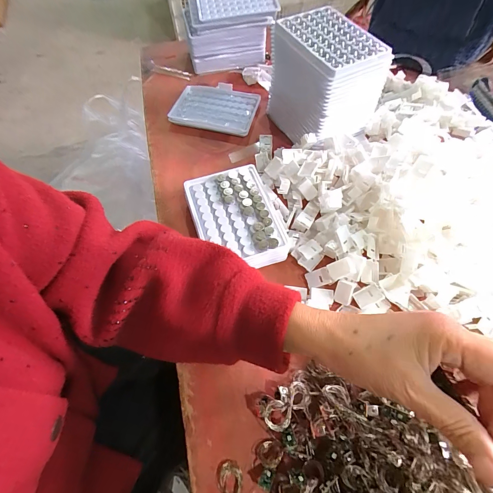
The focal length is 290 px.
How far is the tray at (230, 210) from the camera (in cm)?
34.7
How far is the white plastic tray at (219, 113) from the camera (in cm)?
47.2
